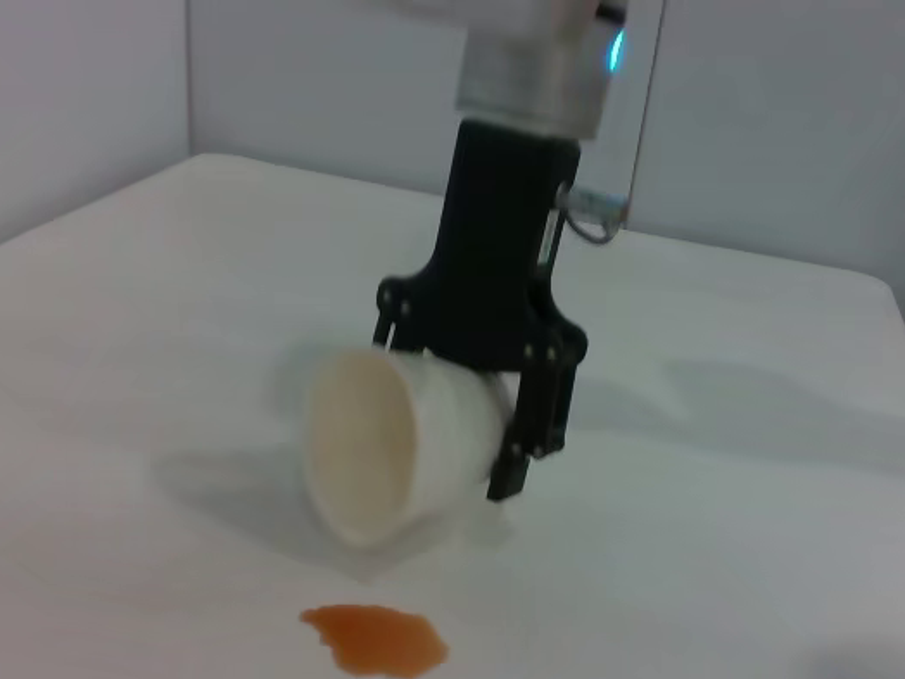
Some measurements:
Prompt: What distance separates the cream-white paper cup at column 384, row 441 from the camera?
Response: Roughly 41.6 cm

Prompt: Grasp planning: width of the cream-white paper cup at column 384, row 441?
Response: Roughly 7.9 cm

